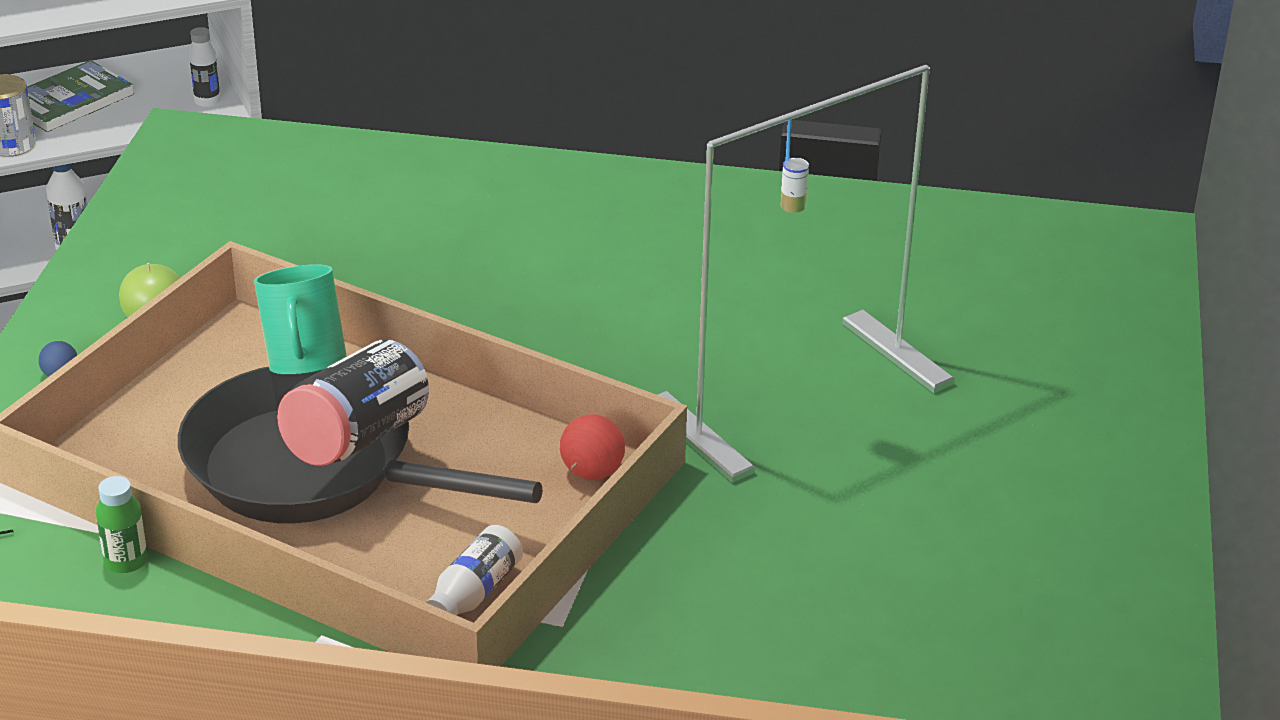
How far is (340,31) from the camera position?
4.886m

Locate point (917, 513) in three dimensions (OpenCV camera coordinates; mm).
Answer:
(287, 159, 2369)

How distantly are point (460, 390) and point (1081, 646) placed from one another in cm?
73.8

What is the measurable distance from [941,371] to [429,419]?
571 mm

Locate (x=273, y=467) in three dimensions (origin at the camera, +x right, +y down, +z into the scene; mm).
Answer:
(-385, 113, 2400)

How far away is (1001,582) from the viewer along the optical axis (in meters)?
2.284

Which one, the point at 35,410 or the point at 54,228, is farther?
the point at 54,228

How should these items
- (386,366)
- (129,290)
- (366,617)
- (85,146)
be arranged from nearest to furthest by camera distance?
(366,617) → (386,366) → (129,290) → (85,146)

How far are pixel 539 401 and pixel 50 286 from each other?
0.625 meters

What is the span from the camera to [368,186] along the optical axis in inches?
112.71

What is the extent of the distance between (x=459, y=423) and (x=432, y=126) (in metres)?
2.179

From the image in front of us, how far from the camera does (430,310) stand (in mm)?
2648

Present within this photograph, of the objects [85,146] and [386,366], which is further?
[85,146]

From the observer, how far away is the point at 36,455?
232.2 centimetres

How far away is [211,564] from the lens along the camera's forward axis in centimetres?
226.4

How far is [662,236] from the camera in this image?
2.782m

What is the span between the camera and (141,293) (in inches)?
101.06
